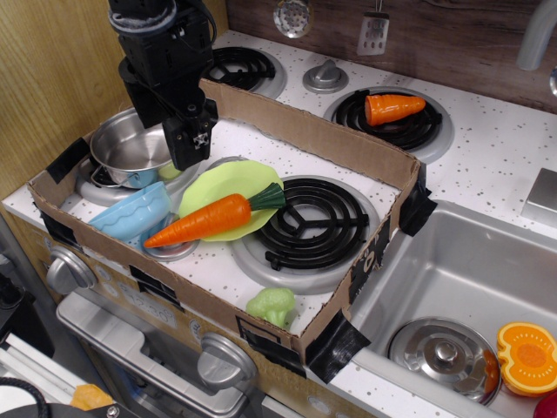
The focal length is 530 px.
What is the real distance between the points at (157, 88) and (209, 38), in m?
0.045
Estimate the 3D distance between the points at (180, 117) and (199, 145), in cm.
2.1
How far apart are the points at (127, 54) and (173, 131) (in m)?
0.068
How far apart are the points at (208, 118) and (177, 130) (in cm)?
2.3
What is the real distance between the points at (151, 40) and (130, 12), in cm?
1.9
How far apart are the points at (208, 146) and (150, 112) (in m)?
0.064
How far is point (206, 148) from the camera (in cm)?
37.4
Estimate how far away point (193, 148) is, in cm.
37.0
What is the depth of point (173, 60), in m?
0.329
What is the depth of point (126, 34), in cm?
30.0
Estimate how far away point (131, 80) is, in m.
0.369
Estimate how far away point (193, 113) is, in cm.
32.3
